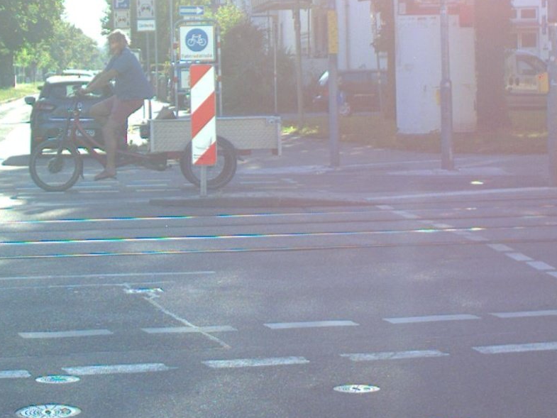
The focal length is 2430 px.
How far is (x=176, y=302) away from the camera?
48.8 feet

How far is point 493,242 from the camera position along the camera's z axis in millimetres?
18616

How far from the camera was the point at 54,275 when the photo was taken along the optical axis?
16658 mm

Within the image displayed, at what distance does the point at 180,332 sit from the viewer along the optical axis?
13399 mm

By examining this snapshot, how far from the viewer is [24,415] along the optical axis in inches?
417

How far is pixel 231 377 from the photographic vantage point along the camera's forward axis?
11843 mm

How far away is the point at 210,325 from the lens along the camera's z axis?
13.8 meters

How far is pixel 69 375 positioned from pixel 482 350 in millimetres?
2193

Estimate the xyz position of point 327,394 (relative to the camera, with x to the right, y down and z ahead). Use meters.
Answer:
(0.22, 0.84, 11.20)

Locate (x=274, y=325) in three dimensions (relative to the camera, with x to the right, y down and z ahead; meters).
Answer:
(-0.02, 0.65, 13.77)

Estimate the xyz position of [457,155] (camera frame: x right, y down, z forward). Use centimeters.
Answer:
(263, -79, 3587)

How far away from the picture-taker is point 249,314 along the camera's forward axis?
1425 centimetres

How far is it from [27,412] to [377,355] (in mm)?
2338

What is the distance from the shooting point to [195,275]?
16407mm
